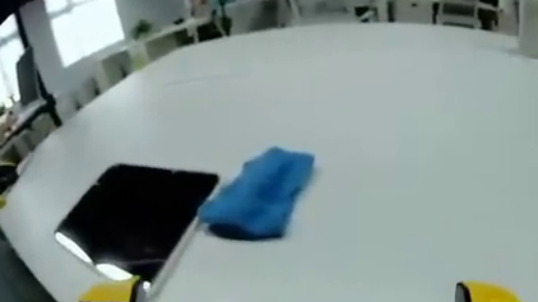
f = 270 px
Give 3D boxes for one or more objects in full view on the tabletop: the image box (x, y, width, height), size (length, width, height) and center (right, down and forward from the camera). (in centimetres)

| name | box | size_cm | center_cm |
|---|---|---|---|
| blue cloth | [199, 147, 116, 93] | [10.5, 7.1, 2.8] | [-0.6, 4.0, 25.3] |

